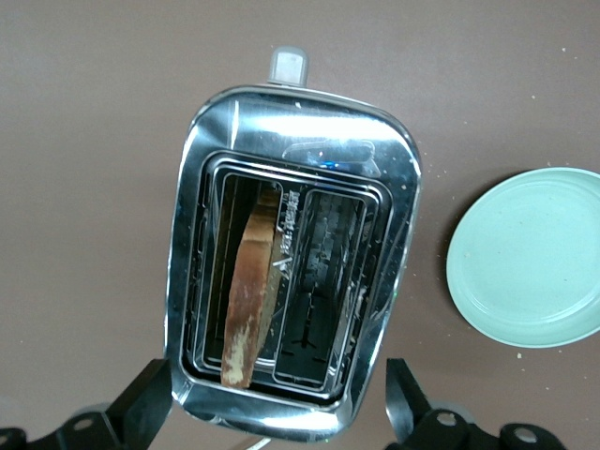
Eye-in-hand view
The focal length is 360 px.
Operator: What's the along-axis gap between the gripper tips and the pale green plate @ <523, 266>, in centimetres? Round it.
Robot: 24 centimetres
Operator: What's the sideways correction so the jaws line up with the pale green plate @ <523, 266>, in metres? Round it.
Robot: 0.25 metres right
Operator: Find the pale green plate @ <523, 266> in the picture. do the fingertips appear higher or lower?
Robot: lower
